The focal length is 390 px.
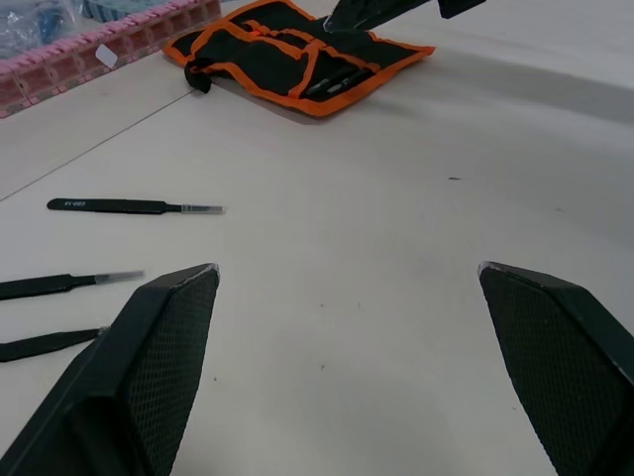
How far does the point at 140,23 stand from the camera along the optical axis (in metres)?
0.37

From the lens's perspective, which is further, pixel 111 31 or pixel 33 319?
pixel 111 31

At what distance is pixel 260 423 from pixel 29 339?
4.40 inches

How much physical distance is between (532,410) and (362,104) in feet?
0.87

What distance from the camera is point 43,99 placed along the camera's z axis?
32.7 centimetres

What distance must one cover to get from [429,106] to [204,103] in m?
0.18

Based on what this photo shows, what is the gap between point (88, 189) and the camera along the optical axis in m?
0.24

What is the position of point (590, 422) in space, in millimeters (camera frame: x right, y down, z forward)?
(44, 30, 62)

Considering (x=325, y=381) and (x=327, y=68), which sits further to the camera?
(x=327, y=68)

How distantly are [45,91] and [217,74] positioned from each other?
0.474 ft

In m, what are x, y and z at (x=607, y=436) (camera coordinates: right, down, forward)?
(0.045, 0.031, 0.059)

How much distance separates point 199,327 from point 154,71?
0.34 m

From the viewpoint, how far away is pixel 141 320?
0.07 meters

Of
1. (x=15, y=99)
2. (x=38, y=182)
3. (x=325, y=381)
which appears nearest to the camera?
(x=325, y=381)

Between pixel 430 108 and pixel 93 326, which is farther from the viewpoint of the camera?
pixel 430 108

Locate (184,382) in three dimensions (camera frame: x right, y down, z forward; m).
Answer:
(-0.027, 0.029, 0.077)

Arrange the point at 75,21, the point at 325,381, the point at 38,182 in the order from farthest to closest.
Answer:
the point at 75,21 → the point at 38,182 → the point at 325,381

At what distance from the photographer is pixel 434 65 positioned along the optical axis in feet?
1.14

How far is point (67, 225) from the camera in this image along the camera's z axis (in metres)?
0.22

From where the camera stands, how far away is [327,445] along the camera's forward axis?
0.14m

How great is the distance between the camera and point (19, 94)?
1.022 feet

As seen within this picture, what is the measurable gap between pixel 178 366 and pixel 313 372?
0.09 metres

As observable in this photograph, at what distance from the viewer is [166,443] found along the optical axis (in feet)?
0.23
